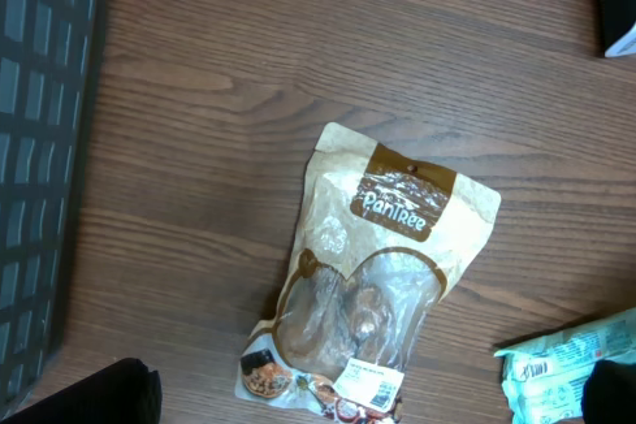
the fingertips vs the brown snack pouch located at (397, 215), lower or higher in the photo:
lower
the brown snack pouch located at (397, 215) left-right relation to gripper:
right
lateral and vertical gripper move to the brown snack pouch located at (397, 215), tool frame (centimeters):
3.2 right, 6.0 down
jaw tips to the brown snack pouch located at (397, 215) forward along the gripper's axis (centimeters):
23.5
